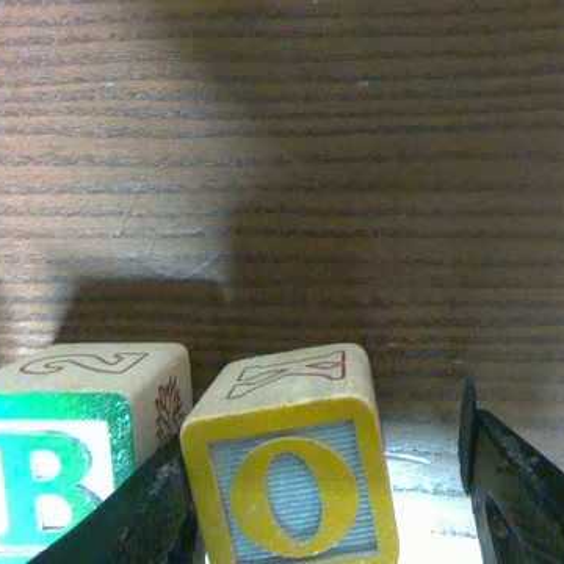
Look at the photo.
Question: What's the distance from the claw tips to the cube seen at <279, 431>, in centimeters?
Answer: About 2.6 cm.

